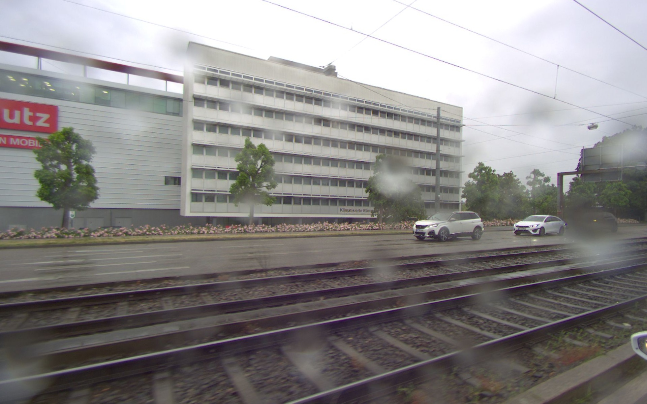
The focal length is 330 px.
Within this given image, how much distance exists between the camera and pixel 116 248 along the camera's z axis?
12.4 metres

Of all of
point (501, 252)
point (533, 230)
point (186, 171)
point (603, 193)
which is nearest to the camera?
point (501, 252)

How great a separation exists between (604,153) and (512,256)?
33582 mm

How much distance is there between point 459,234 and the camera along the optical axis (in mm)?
19880

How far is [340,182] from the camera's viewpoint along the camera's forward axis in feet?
201

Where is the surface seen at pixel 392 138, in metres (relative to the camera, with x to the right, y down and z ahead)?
(13.38, -12.92, 67.15)

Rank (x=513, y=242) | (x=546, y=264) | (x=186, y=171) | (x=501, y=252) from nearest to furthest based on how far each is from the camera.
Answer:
(x=546, y=264) < (x=501, y=252) < (x=513, y=242) < (x=186, y=171)

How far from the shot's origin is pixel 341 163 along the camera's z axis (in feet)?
201

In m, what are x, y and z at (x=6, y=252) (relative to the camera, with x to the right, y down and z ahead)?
(-10.95, 1.59, 11.36)

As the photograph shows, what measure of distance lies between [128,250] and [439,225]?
575 inches

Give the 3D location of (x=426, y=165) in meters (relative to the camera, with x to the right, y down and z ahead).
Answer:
(21.72, -8.16, 71.63)

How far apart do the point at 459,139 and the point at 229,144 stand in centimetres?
5270

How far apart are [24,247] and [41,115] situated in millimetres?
55448

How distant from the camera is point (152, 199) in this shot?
6128 centimetres

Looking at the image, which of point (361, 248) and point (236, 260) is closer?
point (236, 260)

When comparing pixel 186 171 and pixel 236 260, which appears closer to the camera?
pixel 236 260

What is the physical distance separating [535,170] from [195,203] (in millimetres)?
46430

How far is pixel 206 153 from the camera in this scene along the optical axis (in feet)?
164

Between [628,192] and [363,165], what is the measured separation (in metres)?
44.3

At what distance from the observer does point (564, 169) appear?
37.0m

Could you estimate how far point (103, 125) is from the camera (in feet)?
189

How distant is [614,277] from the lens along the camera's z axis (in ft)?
26.2

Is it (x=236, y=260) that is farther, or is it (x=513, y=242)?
(x=513, y=242)
